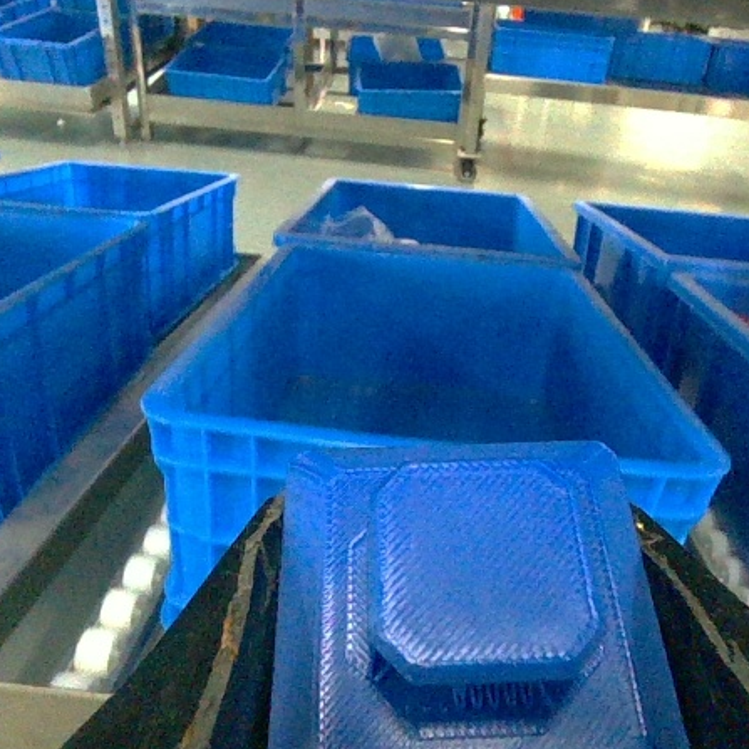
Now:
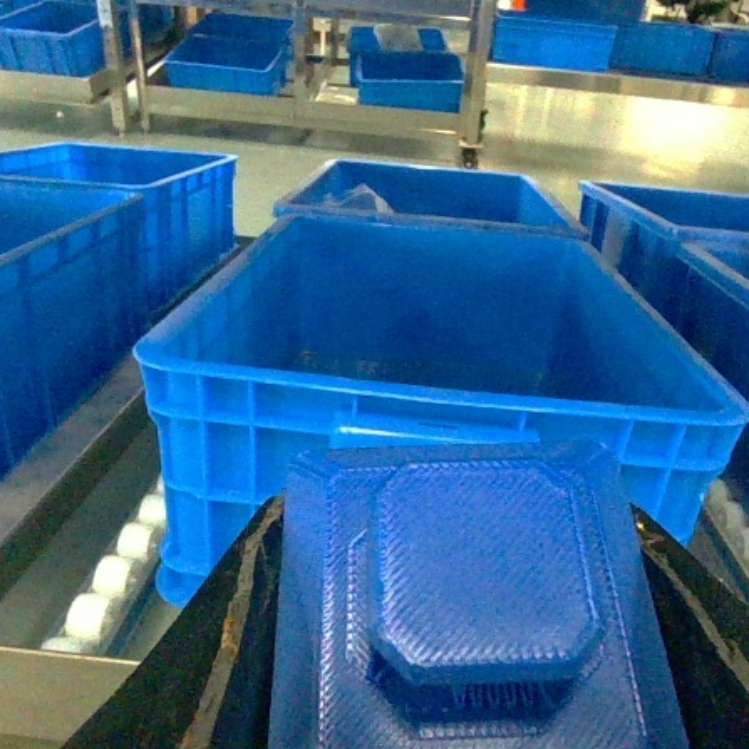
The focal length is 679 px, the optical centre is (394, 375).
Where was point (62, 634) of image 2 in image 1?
[71, 668]
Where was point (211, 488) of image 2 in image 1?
[215, 531]
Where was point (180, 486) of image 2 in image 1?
[184, 529]
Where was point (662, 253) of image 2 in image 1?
[653, 281]
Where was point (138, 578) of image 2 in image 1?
[143, 611]
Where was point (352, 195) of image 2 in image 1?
[351, 217]
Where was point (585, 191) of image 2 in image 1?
[580, 212]
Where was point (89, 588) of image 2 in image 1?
[96, 622]
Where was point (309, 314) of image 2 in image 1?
[308, 340]
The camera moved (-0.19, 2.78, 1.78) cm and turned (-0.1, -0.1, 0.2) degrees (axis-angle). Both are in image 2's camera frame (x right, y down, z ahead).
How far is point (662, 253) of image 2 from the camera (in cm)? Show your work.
Match in image 1: (653, 281)
Lens distortion: small
Without the rotation = (653, 281) rotated by (0.1, 0.1, -0.2) degrees = (654, 279)
Parallax in y = 279 − 253 = 26 px
Pixels from centre = 279 − 375 = -96 px
Depth = (focal length × move down − pixels from centre × move ahead) / parallax = (679 × 2.78 − (-96) × 1.78) / 26 = (1887.62 − (-170.88)) / 26 = 2058.5 / 26 = 79.2 cm
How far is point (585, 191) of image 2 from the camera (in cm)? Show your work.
Match in image 1: (580, 212)
Lens distortion: small
Without the rotation = (580, 212) rotated by (0.1, 0.1, -0.2) degrees = (581, 210)
Parallax in y = 210 − 191 = 19 px
Pixels from centre = 210 − 375 = -165 px
Depth = (focal length × move down − pixels from centre × move ahead) / parallax = (679 × 2.78 − (-165) × 1.78) / 19 = (1887.62 − (-293.7)) / 19 = 2181.32 / 19 = 114.8 cm
